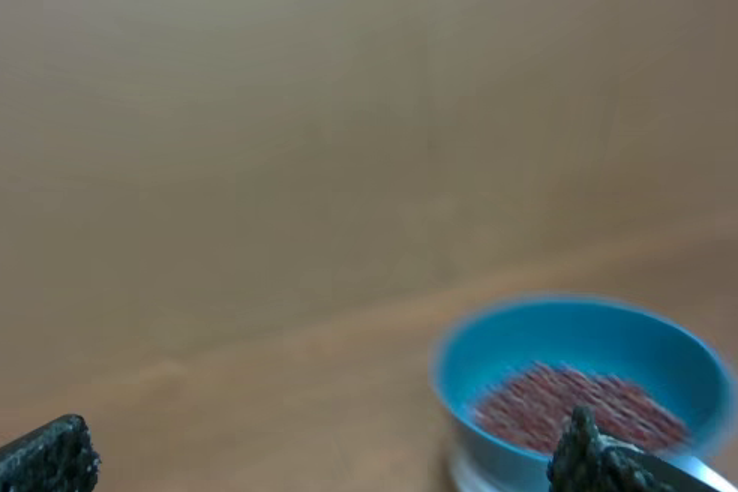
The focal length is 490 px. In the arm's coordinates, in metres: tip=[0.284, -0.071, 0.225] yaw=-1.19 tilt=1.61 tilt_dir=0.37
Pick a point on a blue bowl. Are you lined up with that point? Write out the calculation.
Blue bowl: pixel (593, 335)
Spot straight below the gripper: below the image
Error right in the image: about 0.174 m
Error up in the image: about 0.243 m
Image right, in the arm's axes = (cos(yaw), sin(yaw)) = (cos(-1.19), sin(-1.19)) = (0.372, -0.928)
Image up, in the arm's axes = (-sin(yaw), cos(yaw)) = (0.928, 0.372)
Move = error right * image right + error up * image up = 0.174 * (0.372, -0.928) + 0.243 * (0.928, 0.372) = (0.290, -0.071) m
Target = tip + move = (0.284, -0.071) + (0.290, -0.071) = (0.574, -0.142) m
Distance to move = sqrt(0.290^2 + (-0.071)^2) = 0.299 m
Lined up (within 0.02 m)? 0.299 >= 0.02, so no
